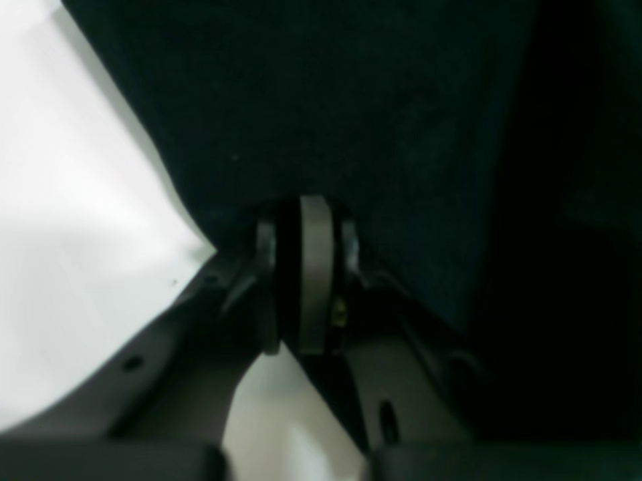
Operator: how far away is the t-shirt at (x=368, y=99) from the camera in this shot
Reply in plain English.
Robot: Approximately 5.1 inches.
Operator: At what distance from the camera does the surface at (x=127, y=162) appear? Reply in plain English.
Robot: Estimated at 4.7 inches.
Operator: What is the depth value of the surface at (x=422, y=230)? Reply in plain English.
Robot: Roughly 5.1 inches from the viewpoint.
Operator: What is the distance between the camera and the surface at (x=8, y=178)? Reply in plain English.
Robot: Roughly 4.5 inches.
